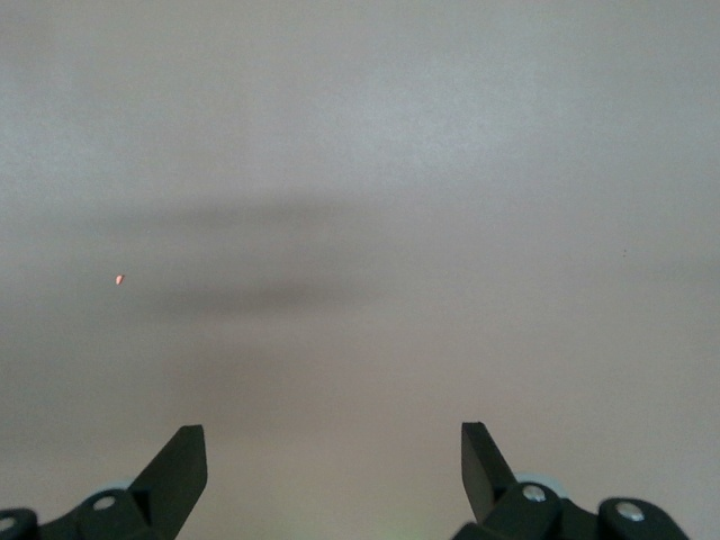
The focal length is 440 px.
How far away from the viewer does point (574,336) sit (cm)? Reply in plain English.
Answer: Relative to the camera, point (574,336) sits at a depth of 58.5 centimetres.
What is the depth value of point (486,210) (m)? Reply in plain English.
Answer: Point (486,210) sits 0.544 metres from the camera.
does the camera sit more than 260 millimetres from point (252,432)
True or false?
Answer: true
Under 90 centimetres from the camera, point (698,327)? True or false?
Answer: true
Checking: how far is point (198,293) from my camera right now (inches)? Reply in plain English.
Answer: The estimated depth of point (198,293) from the camera is 22.2 inches.
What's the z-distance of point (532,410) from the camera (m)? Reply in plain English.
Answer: In this image, the depth of point (532,410) is roughly 0.611 metres.
